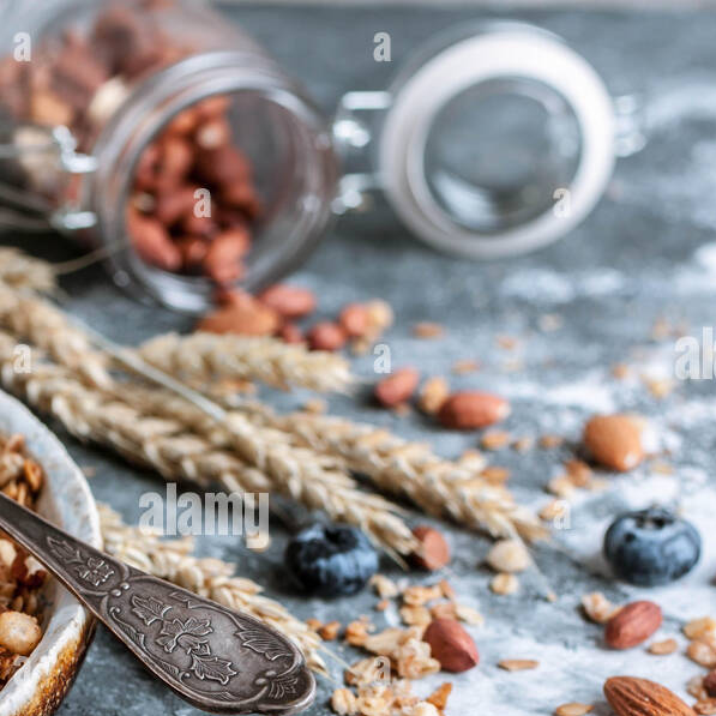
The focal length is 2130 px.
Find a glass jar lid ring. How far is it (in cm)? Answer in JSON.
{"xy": [467, 77], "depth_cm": 58.2}
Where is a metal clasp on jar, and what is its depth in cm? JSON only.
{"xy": [18, 178], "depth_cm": 59.2}
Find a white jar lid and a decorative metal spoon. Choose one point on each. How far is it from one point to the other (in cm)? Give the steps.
White jar lid: pixel (498, 167), depth ≈ 64.4 cm
Decorative metal spoon: pixel (98, 582), depth ≈ 42.5 cm
Offset across the image ≈ 16.6 cm
Depth offset = 64.4 - 42.5 = 21.9 cm
Total distance = √(offset across the image² + depth offset²) = √(16.6² + 21.9²) = 27.5 cm
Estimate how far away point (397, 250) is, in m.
0.62
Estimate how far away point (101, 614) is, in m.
0.42
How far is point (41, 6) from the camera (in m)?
0.59
